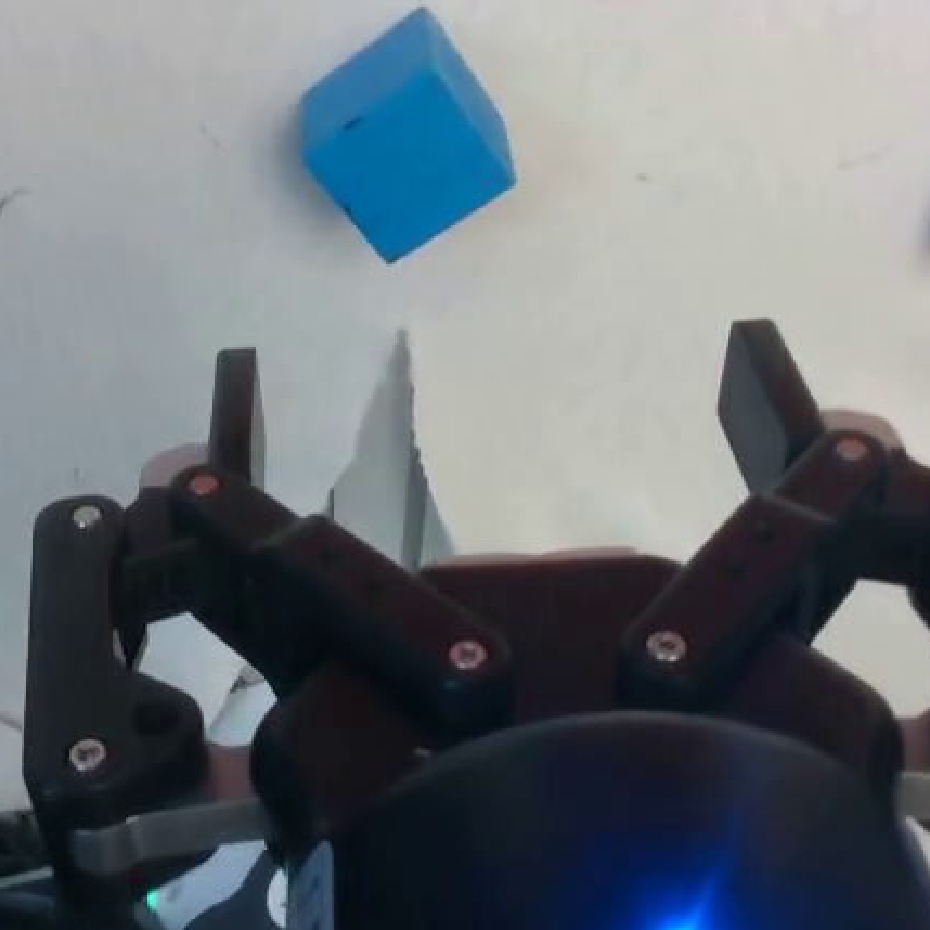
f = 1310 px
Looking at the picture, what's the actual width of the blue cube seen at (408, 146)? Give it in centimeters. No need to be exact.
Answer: 6 cm.
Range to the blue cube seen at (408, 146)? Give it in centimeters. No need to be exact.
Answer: 41 cm.
